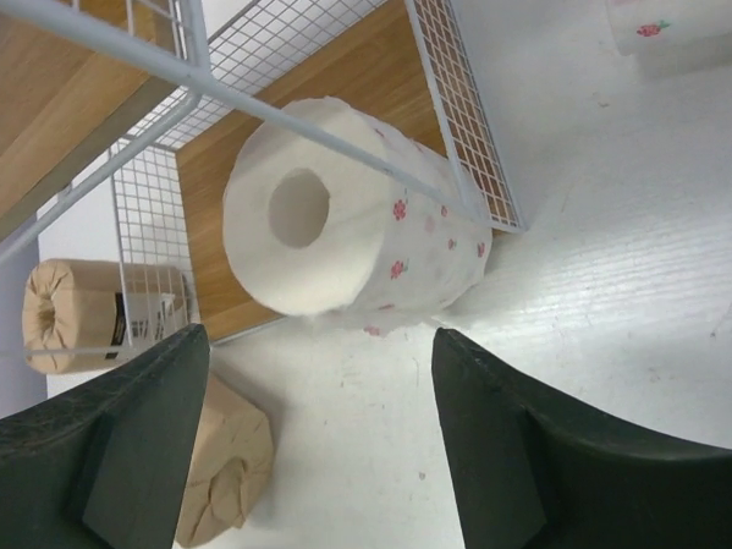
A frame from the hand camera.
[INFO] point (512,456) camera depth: 88 mm
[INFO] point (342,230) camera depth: 246 mm
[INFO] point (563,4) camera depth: 322 mm
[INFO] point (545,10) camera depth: 328 mm
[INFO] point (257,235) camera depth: 278 mm
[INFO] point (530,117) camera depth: 330 mm
